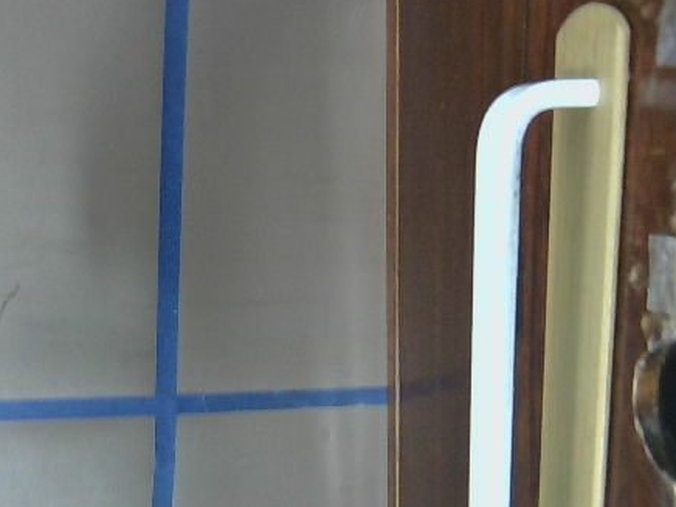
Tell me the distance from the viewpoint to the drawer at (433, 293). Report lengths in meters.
Its depth is about 0.321 m.
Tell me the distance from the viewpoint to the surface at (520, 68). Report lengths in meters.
Its depth is about 0.247 m.
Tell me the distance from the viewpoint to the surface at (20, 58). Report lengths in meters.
Its depth is about 0.293 m.
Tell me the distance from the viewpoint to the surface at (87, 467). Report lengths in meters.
Its depth is about 0.325 m.
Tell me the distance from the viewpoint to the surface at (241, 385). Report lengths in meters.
Its depth is about 0.344 m.
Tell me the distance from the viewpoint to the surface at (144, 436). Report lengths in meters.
Its depth is about 0.332 m.
